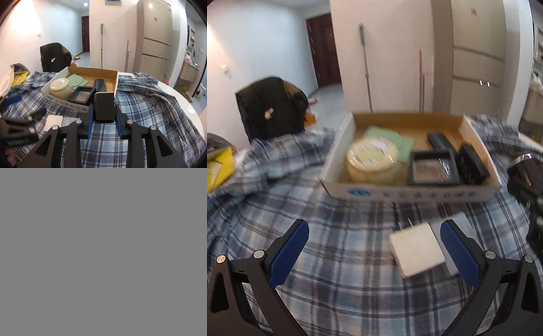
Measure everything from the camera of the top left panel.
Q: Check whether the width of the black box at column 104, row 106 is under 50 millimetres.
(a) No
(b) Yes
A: b
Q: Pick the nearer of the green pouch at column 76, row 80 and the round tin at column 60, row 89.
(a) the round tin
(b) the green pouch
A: a
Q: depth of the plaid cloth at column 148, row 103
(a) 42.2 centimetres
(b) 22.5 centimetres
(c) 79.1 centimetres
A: b
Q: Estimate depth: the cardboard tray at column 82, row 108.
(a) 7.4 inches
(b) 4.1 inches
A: a
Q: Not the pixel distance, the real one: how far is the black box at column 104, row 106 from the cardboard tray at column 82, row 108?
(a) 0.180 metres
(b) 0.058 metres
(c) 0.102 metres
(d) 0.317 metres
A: c
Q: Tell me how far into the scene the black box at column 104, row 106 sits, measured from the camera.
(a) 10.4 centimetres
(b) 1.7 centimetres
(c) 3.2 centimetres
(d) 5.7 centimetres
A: a
